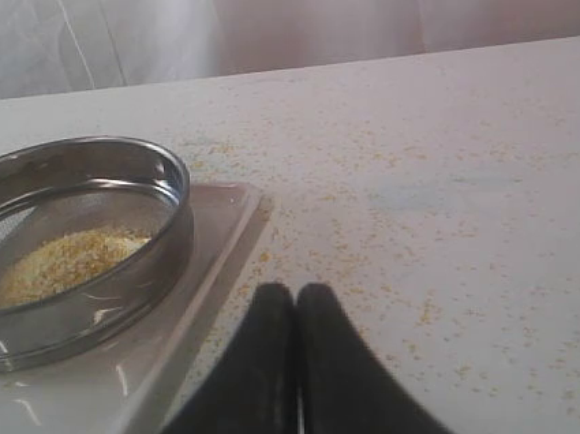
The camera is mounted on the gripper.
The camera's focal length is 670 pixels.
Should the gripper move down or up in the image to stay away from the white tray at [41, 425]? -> Up.
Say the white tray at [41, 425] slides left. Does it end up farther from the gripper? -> Yes.
